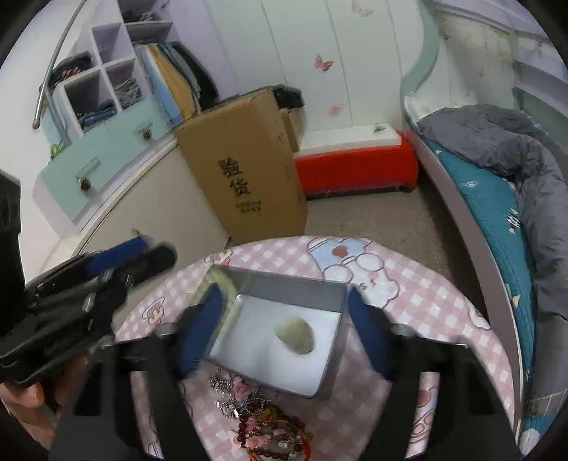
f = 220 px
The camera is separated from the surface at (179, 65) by 36.1 inches.
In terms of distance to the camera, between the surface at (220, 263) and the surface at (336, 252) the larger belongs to the surface at (220, 263).
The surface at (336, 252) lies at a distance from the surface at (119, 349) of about 9.8 inches.
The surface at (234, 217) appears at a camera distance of 48.3 inches.
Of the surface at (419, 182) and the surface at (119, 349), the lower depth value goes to the surface at (119, 349).
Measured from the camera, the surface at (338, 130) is 55.1 inches away.
